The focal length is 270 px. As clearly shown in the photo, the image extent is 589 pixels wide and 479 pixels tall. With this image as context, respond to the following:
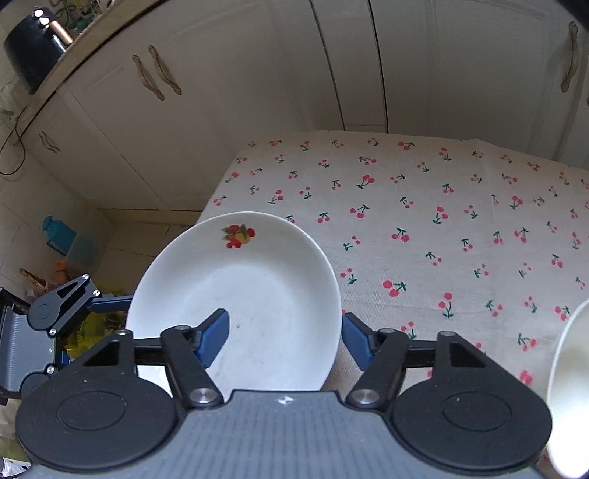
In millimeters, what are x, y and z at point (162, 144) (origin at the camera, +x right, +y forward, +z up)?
(-360, 703, 315)

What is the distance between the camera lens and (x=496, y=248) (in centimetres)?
17.1

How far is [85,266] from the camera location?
47.18 inches

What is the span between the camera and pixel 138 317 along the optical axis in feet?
0.71

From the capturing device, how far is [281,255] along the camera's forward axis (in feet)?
0.72

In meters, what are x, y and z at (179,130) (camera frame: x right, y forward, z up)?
(-0.279, 0.633, 0.322)

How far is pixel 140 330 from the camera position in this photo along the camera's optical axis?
8.32 inches

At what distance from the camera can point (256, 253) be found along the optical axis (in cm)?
23.4

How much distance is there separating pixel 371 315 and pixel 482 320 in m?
0.08

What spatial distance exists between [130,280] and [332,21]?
1.22m

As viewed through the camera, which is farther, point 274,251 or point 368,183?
point 368,183

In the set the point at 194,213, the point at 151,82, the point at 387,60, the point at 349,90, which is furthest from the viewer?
the point at 194,213

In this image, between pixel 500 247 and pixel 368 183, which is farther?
pixel 368 183

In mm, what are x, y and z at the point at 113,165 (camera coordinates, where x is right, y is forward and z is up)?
(-659, 864, 335)

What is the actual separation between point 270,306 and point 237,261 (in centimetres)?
5.5

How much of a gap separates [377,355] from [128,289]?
126.1 centimetres

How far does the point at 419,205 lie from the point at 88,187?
1.46 meters

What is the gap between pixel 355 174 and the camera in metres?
0.25

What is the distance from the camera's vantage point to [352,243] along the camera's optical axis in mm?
219

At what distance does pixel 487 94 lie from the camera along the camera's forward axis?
0.31 m

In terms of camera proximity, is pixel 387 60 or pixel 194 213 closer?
pixel 387 60

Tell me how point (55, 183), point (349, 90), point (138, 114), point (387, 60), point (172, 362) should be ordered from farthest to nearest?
1. point (55, 183)
2. point (138, 114)
3. point (349, 90)
4. point (387, 60)
5. point (172, 362)
